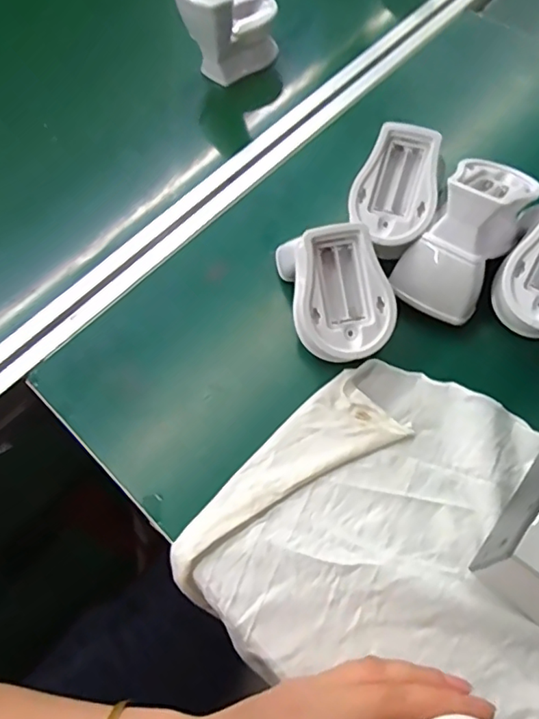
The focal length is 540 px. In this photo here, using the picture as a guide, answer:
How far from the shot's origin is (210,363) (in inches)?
23.27

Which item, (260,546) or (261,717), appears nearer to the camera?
(261,717)

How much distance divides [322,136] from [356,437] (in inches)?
12.31

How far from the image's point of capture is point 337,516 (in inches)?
14.15

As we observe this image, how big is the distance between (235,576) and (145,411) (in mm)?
271

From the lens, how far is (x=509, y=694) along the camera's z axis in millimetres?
311

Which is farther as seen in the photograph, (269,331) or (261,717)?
(269,331)

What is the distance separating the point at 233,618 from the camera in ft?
1.115

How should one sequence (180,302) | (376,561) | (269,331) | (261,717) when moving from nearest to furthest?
(261,717) < (376,561) < (180,302) < (269,331)

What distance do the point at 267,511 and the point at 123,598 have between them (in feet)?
0.745

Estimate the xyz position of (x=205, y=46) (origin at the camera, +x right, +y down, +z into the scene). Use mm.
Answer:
(-66, -321, 533)

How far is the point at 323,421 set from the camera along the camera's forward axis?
38.2cm

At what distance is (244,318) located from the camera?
0.580 metres

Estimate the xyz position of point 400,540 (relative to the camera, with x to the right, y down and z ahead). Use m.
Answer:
(0.083, 0.114, 0.349)

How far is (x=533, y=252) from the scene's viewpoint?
360 mm

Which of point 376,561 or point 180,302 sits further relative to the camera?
point 180,302

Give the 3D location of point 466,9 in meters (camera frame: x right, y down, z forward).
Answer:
(0.218, -0.388, 0.578)

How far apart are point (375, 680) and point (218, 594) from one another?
107mm

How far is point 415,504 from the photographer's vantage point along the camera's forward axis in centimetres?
35.7

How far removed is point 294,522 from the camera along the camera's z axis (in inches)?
14.12

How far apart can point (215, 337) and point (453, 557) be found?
0.326 meters

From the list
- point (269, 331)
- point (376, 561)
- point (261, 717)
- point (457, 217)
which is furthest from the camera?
point (269, 331)

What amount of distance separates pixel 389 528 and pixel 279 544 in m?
0.071
